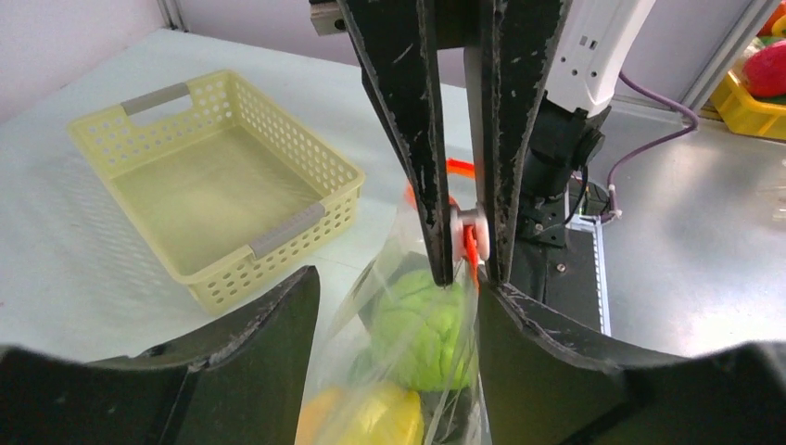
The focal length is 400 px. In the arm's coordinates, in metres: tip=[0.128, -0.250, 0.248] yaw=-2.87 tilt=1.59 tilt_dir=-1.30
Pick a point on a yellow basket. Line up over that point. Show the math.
Yellow basket: at (235, 192)
Spot straight below the gripper: (391, 274)
Offset right in the picture ≈ -0.186 m
Offset up in the picture ≈ 0.281 m
Picture right, in the arm's axes = (cos(yaw), sin(yaw)) = (cos(-2.87), sin(-2.87)) = (-0.963, -0.268)
Picture up, in the arm's axes = (-sin(yaw), cos(yaw)) = (0.268, -0.963)
Move = offset right * picture right + offset up * picture up = -0.186 * (-0.963, -0.268) + 0.281 * (0.268, -0.963) = (0.254, -0.221) m
Goal = tip + move = (0.128, -0.250) + (0.254, -0.221) = (0.382, -0.471) m
Distance to move = sqrt(0.254^2 + (-0.221)^2) = 0.337 m
Already lined up (within 0.02 m)? 0.337 >= 0.02, so no
